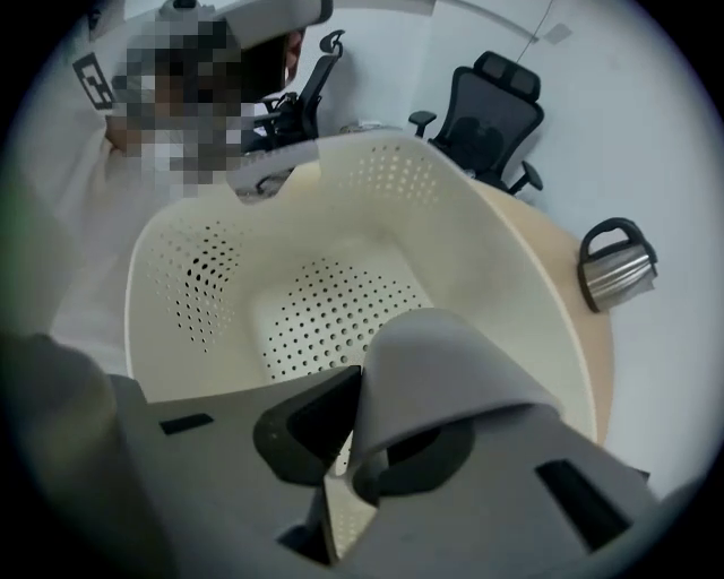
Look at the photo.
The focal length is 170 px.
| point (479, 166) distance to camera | 0.726 meters |
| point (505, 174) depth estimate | 0.742 meters |
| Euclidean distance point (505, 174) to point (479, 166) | 0.213 meters |
